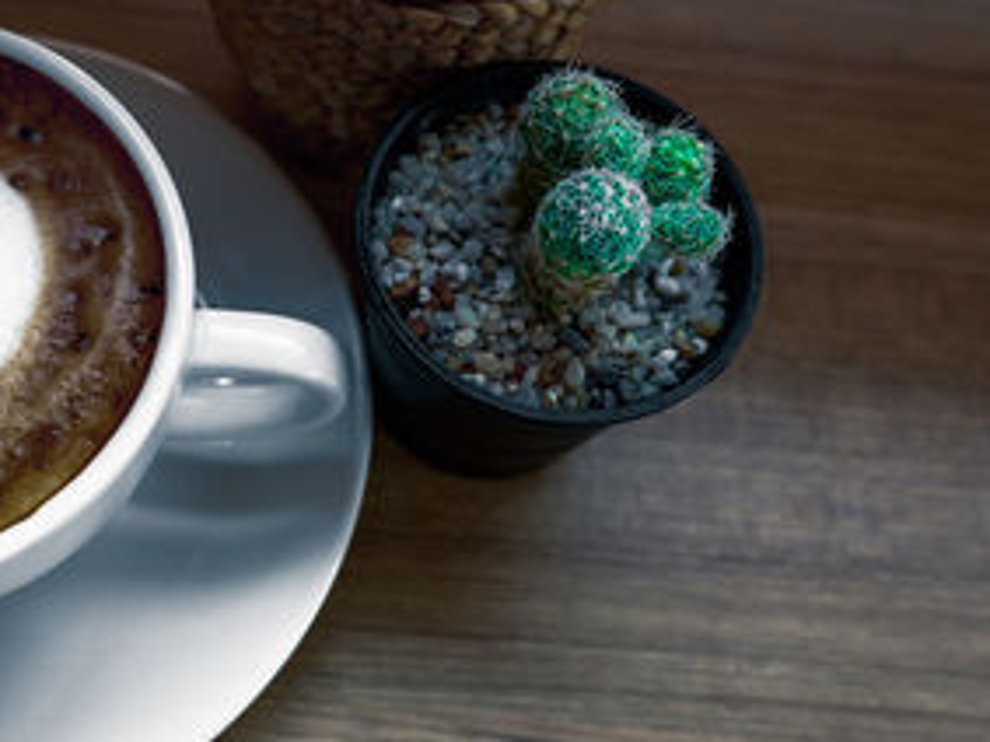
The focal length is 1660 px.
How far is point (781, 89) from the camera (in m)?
0.326
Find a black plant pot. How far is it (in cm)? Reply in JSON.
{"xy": [470, 407], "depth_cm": 26.3}
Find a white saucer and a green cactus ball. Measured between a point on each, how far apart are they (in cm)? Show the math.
White saucer: at (19, 656), depth ≈ 27.3 cm
Green cactus ball: at (592, 225), depth ≈ 24.8 cm
Offset in the image plane ≈ 11.3 cm
Depth offset = 27.3 − 24.8 = 2.5 cm
Distance = √(offset in the image plane² + depth offset²) = √(11.3² + 2.5²) = 11.6 cm
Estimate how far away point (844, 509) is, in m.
0.300
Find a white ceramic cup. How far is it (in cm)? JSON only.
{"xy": [169, 404], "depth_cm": 24.5}
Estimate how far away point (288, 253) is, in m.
0.295
